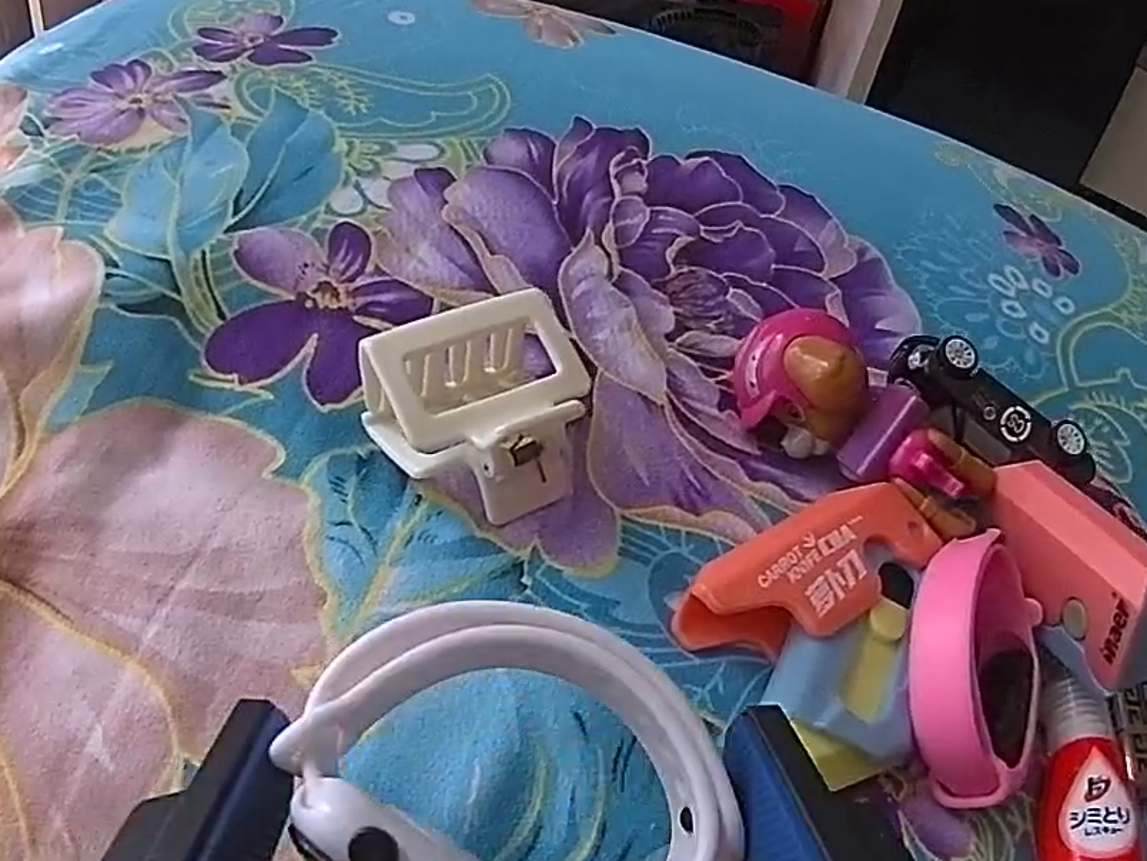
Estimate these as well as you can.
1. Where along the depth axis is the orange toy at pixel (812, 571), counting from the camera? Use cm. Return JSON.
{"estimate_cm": 19.2}
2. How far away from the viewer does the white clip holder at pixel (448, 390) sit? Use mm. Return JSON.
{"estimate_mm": 209}
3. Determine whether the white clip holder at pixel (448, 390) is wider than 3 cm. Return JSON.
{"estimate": true}
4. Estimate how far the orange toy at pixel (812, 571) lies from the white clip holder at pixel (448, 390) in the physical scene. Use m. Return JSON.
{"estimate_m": 0.096}
